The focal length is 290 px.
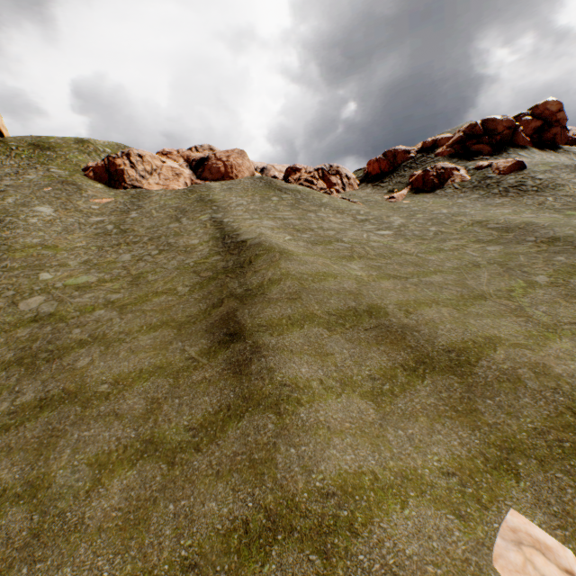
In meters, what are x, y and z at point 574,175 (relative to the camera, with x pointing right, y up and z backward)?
(28.88, 11.29, -29.02)

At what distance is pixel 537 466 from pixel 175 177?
46860 millimetres

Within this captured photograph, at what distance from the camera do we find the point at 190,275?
1770 cm

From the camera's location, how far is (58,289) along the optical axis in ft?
57.0

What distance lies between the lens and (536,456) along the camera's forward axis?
712cm

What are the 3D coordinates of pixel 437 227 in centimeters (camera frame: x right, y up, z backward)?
(1301, 527, -2500)

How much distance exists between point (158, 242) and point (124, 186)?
23.2 metres

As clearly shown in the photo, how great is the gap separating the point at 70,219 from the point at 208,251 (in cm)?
1788

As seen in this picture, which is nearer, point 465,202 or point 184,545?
point 184,545

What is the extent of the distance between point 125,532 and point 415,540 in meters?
6.10

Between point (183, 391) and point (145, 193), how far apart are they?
35.4 metres

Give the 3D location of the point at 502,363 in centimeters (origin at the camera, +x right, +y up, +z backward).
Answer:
(712, -249, -955)

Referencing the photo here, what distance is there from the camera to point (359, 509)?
5.92 metres

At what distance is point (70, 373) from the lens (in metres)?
11.2

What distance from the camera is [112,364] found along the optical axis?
447 inches

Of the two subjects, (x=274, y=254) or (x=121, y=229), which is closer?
(x=274, y=254)

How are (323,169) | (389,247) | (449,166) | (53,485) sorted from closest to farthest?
(53,485)
(389,247)
(449,166)
(323,169)

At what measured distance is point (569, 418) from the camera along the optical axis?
777 cm

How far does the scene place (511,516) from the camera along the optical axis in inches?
243

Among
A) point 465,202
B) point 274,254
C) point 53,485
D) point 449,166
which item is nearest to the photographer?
point 53,485

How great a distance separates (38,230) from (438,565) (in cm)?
3230

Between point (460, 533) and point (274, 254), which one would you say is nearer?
point (460, 533)

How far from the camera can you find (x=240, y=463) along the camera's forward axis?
23.4 feet
